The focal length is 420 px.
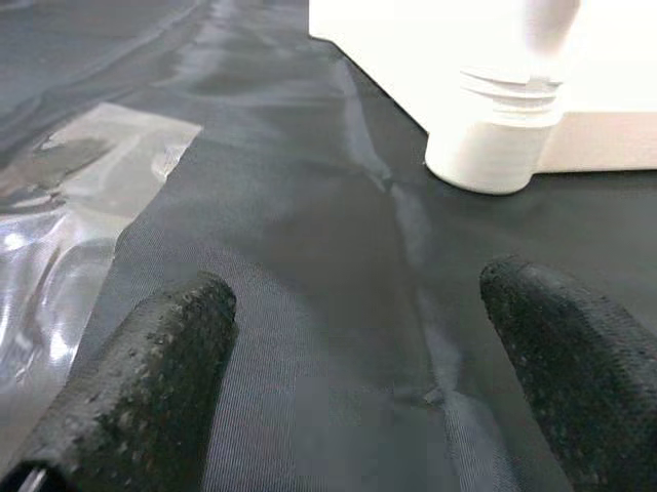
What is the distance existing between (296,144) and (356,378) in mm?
157

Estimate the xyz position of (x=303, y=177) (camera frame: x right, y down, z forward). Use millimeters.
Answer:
(-15, -34, 212)

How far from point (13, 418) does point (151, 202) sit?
9.9 centimetres

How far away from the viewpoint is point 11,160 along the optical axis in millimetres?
196

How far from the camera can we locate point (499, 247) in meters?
0.185

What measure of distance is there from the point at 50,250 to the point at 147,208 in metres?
0.040

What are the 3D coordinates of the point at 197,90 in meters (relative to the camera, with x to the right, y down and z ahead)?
(-0.095, -0.109, 0.292)

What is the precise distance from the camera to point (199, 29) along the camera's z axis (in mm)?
439

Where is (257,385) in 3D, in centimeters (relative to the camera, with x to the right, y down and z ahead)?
(-2.1, 4.0, 11.7)

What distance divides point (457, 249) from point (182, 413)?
0.140m

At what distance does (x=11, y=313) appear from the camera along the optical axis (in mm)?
129

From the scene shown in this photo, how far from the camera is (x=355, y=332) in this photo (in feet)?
0.449

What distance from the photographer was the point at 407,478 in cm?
10.0

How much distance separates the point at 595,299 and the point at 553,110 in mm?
144

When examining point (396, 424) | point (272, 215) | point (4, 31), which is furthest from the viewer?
point (4, 31)

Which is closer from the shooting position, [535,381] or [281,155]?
[535,381]

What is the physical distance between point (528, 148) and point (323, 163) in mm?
102

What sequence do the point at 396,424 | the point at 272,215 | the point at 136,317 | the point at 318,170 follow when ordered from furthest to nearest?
1. the point at 318,170
2. the point at 272,215
3. the point at 396,424
4. the point at 136,317

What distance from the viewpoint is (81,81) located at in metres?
0.285

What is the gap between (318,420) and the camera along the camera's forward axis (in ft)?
0.361

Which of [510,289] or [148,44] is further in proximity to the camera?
[148,44]

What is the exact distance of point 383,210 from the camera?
197 mm

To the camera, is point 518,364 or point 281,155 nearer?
point 518,364
